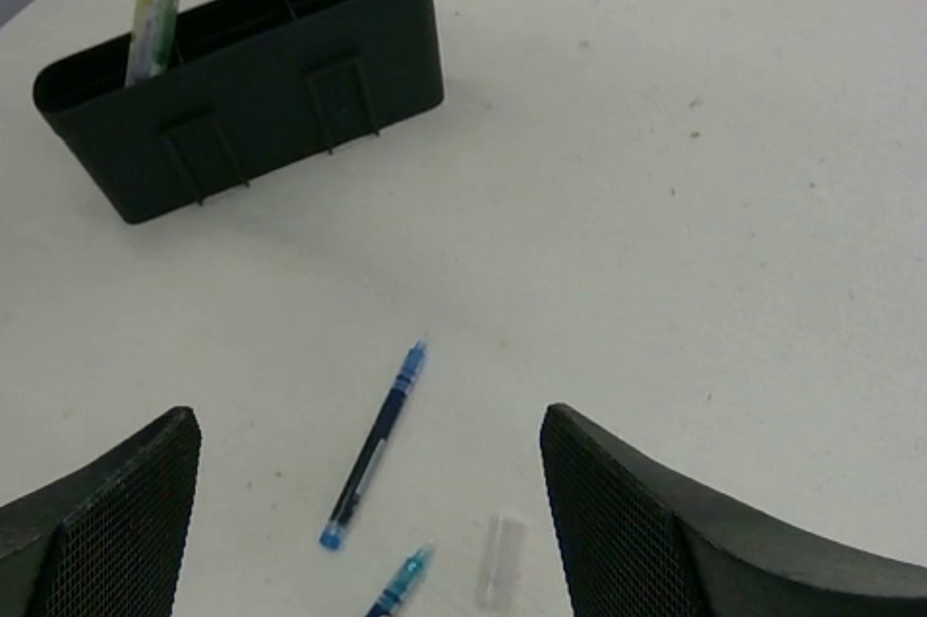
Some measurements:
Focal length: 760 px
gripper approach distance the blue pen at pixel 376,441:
0.114 m
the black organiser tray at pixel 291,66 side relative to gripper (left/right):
left
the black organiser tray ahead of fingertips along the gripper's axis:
0.313 m
